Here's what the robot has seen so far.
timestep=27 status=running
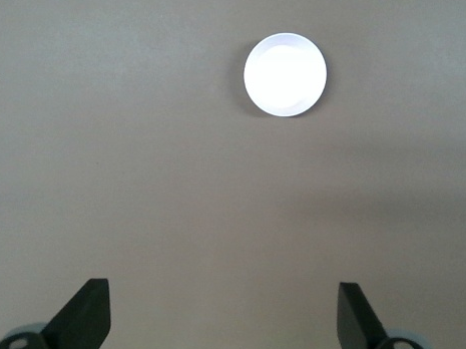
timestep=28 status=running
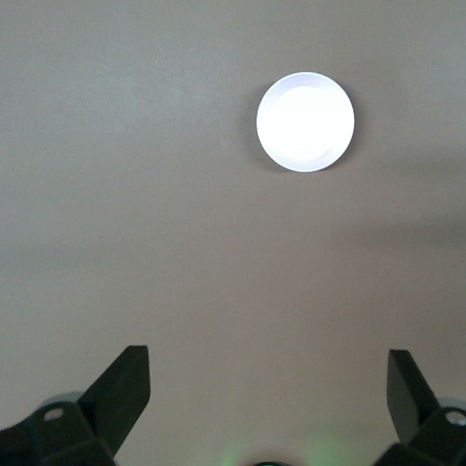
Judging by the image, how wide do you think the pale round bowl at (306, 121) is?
approx. 124 millimeters
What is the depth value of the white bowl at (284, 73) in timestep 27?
approx. 604 millimeters
